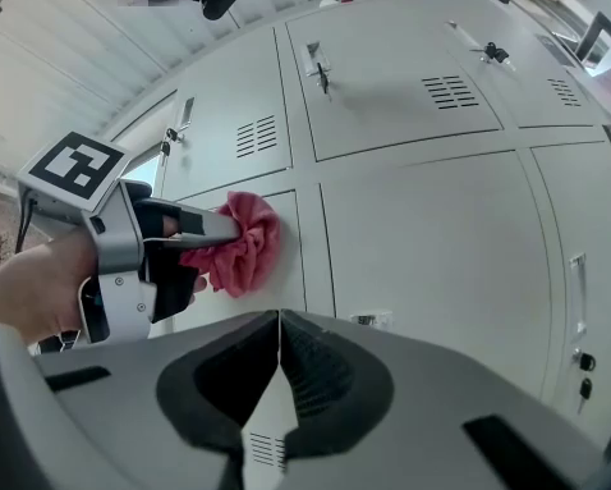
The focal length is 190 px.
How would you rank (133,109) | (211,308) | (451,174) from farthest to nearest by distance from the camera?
(133,109), (211,308), (451,174)

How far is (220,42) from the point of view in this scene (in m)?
0.825

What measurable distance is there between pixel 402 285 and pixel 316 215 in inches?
4.60

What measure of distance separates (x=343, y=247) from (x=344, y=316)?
7.1 centimetres

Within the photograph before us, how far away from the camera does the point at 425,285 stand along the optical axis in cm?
18.3

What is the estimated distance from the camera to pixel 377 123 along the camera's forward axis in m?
0.212

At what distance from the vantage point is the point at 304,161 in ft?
0.753

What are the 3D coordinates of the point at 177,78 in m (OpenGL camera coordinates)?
(-0.916, 1.202, -0.910)

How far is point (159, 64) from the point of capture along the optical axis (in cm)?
86.2

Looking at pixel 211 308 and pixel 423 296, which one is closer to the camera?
pixel 423 296

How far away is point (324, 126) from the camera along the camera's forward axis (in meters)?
0.229

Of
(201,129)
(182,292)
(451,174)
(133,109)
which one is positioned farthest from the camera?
(133,109)

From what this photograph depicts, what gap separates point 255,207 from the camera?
19.8 centimetres

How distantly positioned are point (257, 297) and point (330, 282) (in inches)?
3.45

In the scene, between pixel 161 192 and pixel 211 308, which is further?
pixel 161 192

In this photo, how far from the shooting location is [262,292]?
224 millimetres

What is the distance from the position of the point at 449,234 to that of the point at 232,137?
12.75 inches

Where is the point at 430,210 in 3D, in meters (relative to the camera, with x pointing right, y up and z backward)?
(0.133, 0.033, -0.189)

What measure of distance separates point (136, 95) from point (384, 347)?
227.1 centimetres

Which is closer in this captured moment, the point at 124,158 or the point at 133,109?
the point at 124,158

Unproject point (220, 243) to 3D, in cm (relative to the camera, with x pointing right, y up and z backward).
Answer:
(-8.1, 0.0, -17.5)

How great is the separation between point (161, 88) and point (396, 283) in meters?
1.840

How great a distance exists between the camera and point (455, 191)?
0.183 metres
